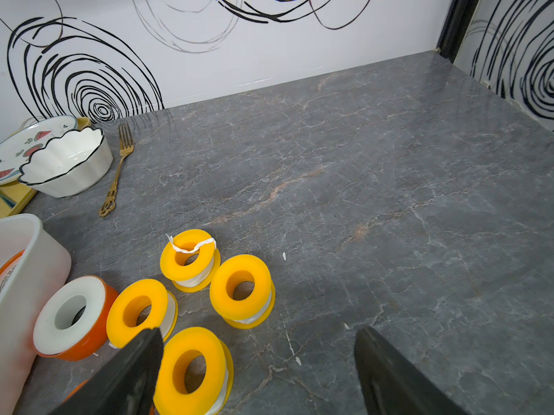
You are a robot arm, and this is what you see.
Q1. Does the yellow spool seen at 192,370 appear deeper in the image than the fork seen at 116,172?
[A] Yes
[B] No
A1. [B] No

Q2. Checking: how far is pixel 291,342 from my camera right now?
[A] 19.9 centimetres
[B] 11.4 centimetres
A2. [A] 19.9 centimetres

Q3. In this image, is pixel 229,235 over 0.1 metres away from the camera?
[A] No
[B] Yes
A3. [B] Yes

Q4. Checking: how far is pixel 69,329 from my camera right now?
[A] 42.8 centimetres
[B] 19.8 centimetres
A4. [B] 19.8 centimetres

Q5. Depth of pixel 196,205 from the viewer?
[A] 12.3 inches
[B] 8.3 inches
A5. [A] 12.3 inches

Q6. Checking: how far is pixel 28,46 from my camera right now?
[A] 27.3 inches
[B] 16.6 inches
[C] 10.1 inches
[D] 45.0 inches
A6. [B] 16.6 inches

